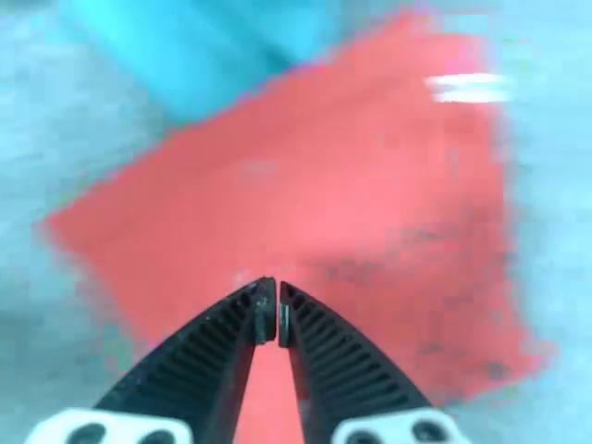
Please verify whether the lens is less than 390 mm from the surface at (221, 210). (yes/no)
Yes
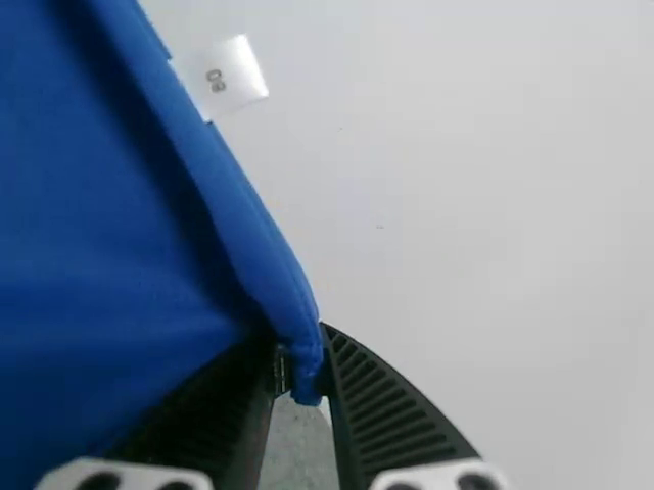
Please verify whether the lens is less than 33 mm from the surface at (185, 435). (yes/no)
No
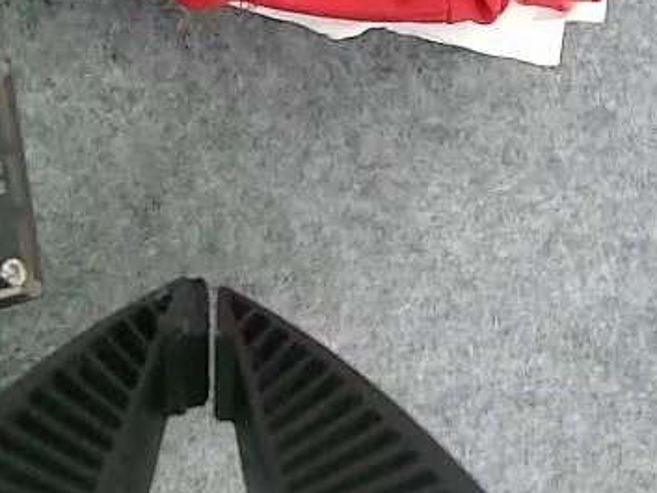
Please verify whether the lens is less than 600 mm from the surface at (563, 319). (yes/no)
Yes
